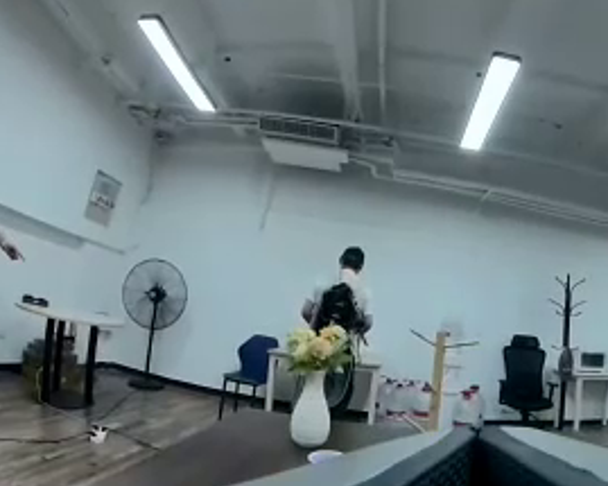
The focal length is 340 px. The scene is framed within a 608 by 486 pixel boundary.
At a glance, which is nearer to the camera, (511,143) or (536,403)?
(536,403)

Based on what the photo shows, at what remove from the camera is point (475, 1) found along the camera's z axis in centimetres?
214.5

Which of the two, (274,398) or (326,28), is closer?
(326,28)

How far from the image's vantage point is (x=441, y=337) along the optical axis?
0.606 metres

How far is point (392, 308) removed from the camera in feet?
11.925

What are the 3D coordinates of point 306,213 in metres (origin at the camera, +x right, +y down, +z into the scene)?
(0.020, -0.341, 4.176)

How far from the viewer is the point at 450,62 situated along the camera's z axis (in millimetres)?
2828

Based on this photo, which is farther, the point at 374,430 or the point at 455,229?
the point at 455,229

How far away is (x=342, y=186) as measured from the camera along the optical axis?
13.679ft

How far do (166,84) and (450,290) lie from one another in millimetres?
3833

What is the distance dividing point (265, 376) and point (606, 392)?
12.563 feet

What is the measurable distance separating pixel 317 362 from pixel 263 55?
327.6 centimetres

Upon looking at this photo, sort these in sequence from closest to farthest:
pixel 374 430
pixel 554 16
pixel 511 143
pixel 374 430 → pixel 554 16 → pixel 511 143

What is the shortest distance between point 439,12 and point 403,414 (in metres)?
3.626

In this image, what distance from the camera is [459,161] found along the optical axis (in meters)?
3.742

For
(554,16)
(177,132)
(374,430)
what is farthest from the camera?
(177,132)

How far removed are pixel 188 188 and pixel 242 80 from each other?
59.74 inches

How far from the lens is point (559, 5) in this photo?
1.837 metres

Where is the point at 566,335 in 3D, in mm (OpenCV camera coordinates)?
(2098, 801, 2190)

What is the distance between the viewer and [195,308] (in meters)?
4.153

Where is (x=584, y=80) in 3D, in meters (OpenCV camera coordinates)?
(2.482, -1.686, 2.343)

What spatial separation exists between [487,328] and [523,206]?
4.934 ft

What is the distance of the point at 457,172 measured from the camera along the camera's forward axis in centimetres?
372.1
